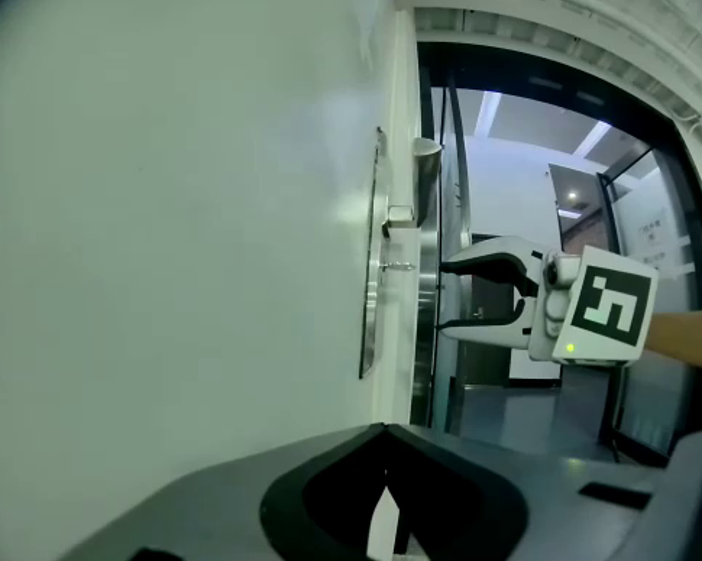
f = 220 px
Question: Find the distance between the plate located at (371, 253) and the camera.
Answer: 25.0 centimeters

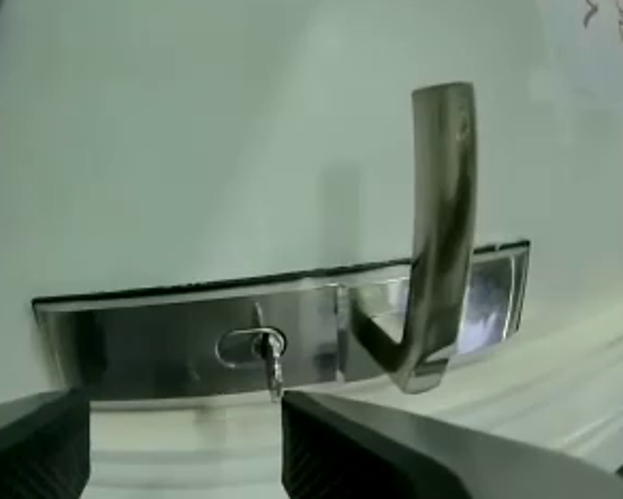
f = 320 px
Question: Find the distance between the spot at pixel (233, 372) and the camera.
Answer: 17.4 centimeters

